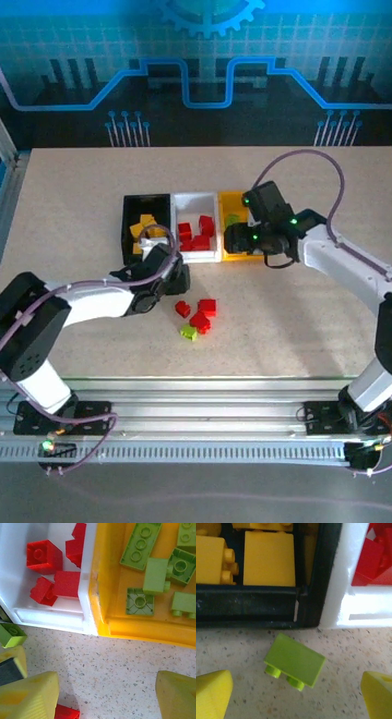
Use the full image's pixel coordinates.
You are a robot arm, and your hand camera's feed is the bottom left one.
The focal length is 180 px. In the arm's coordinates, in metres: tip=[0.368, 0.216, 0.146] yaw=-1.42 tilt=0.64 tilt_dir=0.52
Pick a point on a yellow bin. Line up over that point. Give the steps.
Yellow bin: at (153, 630)
Where the gripper would land: (134, 655)
Offset right in the image ≈ 0.025 m
Offset up in the image ≈ 0.030 m
Image right, in the arm's axes = (cos(yaw), sin(yaw)) = (cos(-1.42), sin(-1.42)) = (0.150, -0.989)
Image up, in the arm's axes = (-sin(yaw), cos(yaw)) = (0.989, 0.150)
Move = offset right * image right + offset up * image up = 0.025 * (0.150, -0.989) + 0.030 * (0.989, 0.150) = (0.033, -0.020) m
Goal = tip + move = (0.368, 0.216) + (0.033, -0.020) = (0.401, 0.196) m
Length of the move = sqrt(0.033^2 + (-0.020)^2) = 0.039 m
Lined up already (within 0.02 m)? 0.039 >= 0.02, so no
